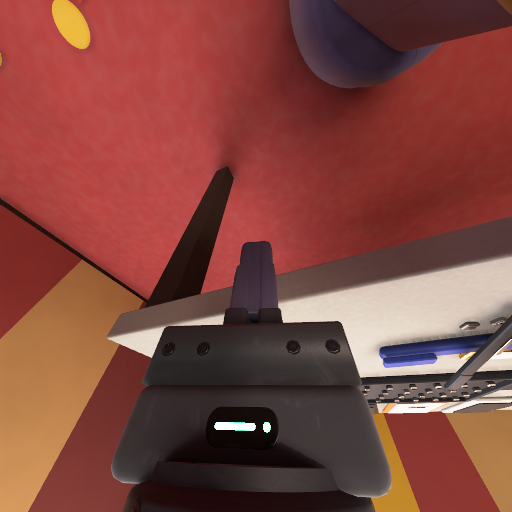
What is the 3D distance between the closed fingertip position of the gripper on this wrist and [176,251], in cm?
33.0

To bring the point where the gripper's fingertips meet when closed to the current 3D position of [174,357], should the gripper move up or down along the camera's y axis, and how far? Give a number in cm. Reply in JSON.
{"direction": "down", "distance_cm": 4.0}

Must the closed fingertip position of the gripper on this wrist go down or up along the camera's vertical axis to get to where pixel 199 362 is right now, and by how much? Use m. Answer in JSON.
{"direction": "down", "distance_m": 0.040}

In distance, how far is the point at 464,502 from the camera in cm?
74.7

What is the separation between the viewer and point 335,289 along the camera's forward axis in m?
0.17

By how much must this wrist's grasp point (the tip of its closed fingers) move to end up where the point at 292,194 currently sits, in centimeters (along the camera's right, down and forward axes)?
(17.6, -29.4, 74.3)

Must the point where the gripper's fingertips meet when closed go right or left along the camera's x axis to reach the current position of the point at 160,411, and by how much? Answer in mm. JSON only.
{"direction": "left", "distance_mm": 28}

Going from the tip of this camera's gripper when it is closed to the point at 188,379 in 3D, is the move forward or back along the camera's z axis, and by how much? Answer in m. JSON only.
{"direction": "back", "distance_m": 0.073}

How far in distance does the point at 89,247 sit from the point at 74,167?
0.53 meters

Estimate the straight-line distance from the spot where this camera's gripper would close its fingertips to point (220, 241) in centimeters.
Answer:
97.8

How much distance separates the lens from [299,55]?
1.850 feet

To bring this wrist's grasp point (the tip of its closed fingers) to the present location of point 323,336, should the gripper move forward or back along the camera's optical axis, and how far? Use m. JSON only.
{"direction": "back", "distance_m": 0.068}

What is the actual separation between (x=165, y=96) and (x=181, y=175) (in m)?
0.27

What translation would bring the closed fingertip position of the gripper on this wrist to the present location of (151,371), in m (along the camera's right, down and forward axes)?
(-0.036, 0.043, -0.070)

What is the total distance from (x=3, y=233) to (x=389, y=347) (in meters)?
1.55

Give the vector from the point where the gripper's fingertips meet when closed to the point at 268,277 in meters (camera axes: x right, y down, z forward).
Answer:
(0.006, 0.016, -0.033)

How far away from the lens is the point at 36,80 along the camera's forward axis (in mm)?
614

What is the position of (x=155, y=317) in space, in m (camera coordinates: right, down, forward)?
(-0.138, 0.084, 0.247)

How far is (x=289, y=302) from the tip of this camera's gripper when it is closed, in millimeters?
84

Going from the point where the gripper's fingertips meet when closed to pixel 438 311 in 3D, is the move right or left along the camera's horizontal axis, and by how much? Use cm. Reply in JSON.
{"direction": "right", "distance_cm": 19.5}
